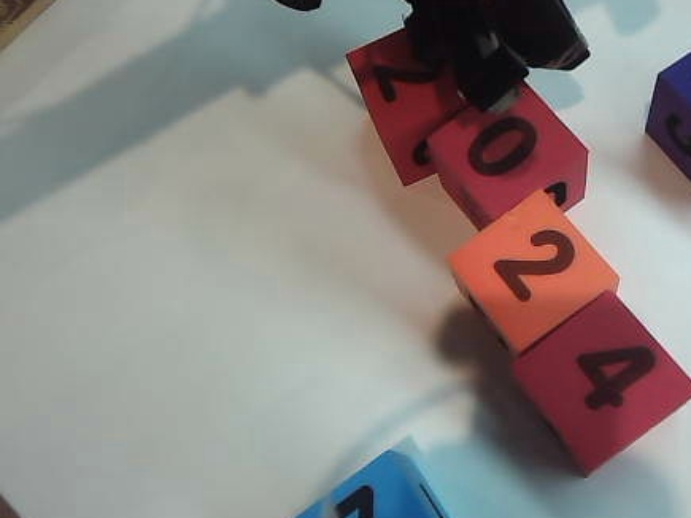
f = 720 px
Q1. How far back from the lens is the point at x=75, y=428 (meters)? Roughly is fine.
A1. About 0.37 meters from the camera.

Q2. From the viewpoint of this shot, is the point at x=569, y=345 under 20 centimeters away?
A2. No

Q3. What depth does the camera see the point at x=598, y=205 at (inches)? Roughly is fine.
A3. It's roughly 13 inches from the lens.

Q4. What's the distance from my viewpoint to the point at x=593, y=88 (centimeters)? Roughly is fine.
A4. Depth: 36 centimeters.

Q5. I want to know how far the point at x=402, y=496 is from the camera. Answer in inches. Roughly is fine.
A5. About 11 inches.

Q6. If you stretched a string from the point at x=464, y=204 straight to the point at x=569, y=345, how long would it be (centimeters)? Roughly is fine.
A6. About 9 centimeters apart.

